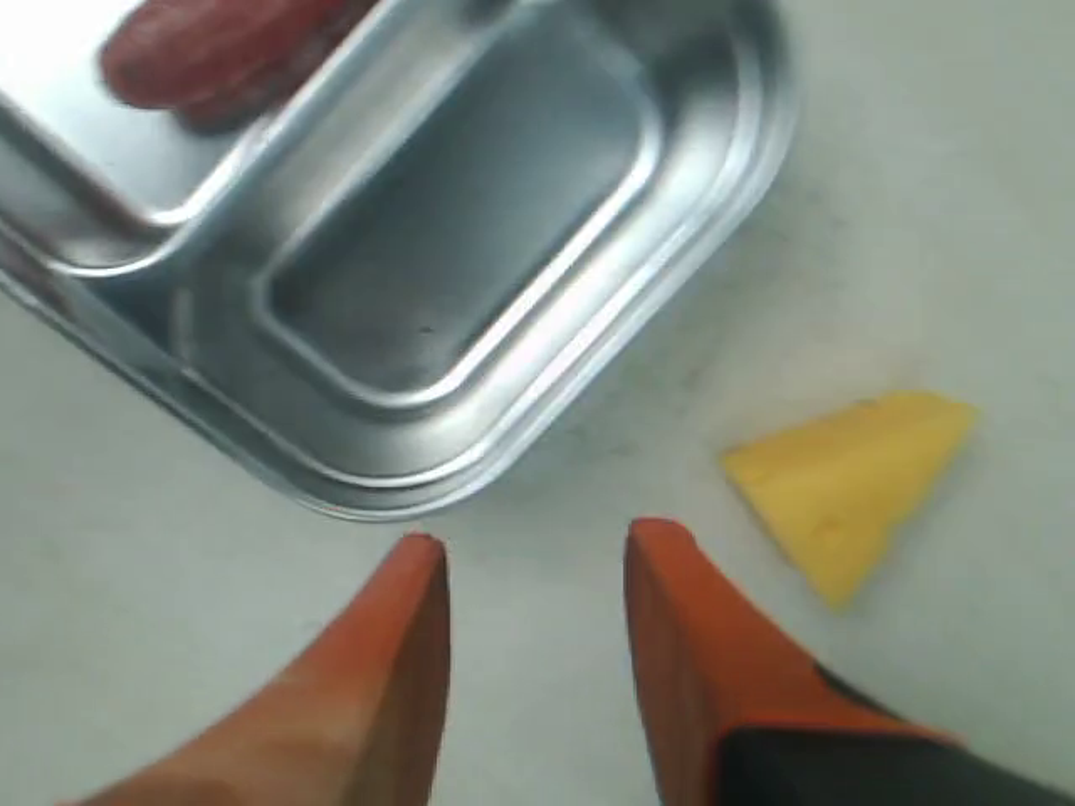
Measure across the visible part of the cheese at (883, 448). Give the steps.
Physical size ≈ 7.0 cm
Edge pixels: (775, 537), (946, 398)
Apparent size = √((946 − 775)² + (537 − 398)²) = 220 px
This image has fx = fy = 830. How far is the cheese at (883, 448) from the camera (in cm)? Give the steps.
Depth = focal length × physical size / apparent size = 830 × 7.0 / 220 = 26.4 cm
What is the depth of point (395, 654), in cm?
8.4
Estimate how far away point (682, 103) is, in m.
0.233
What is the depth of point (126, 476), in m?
0.244
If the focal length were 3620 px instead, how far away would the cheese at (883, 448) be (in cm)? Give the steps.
Depth = focal length × physical size / apparent size = 3620 × 7.0 / 220 = 115.2 cm
